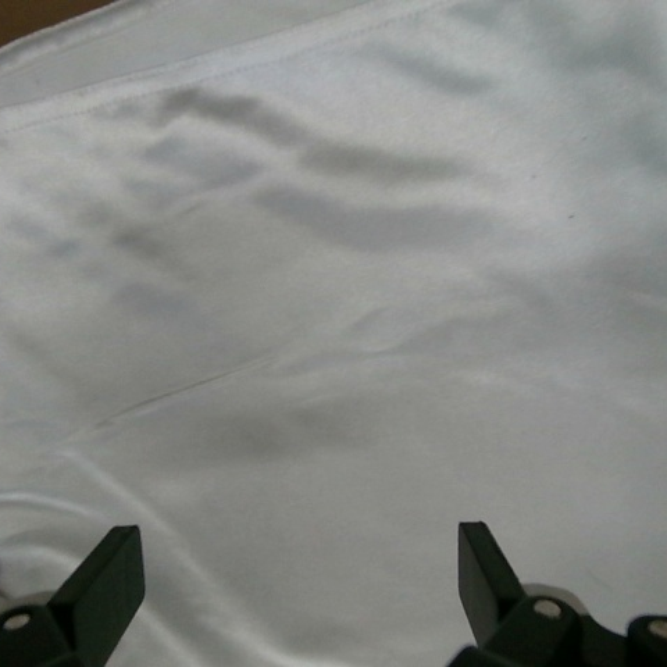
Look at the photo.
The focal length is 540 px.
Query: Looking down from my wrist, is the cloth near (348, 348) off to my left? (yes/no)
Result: No
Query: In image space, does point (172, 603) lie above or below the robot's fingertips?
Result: Below
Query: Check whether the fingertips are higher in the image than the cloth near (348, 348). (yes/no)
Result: No
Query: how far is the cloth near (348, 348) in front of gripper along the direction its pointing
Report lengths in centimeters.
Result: Roughly 10.2 centimeters
